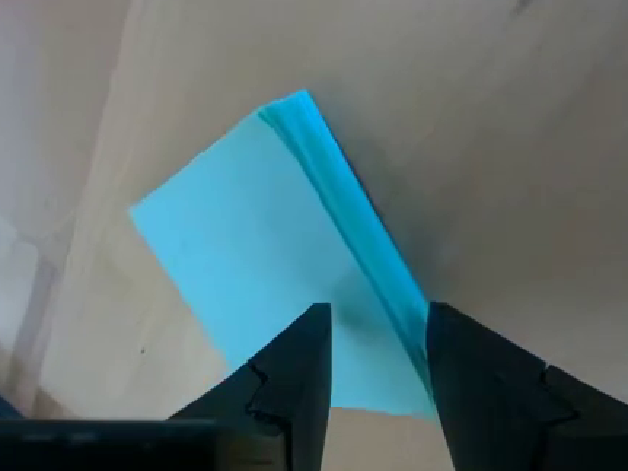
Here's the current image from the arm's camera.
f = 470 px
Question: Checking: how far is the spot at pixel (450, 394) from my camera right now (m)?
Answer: 0.085

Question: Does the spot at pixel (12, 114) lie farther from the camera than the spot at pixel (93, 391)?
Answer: No

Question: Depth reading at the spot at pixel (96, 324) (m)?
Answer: 0.173

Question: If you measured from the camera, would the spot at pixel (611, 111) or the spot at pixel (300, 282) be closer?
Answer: spot at pixel (611, 111)

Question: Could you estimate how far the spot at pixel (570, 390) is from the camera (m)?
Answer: 0.065

